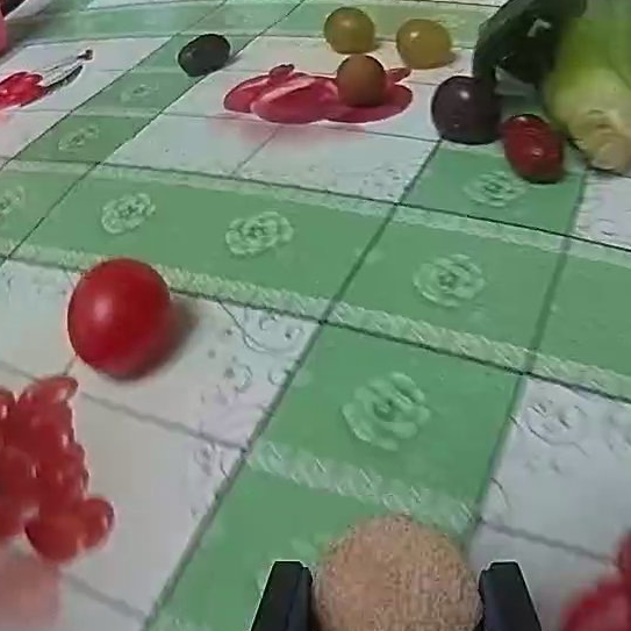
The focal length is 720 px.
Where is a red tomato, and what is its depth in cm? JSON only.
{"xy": [117, 301], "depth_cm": 17.8}
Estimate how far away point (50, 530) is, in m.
0.161
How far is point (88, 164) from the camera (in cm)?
27.4
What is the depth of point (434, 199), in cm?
23.5
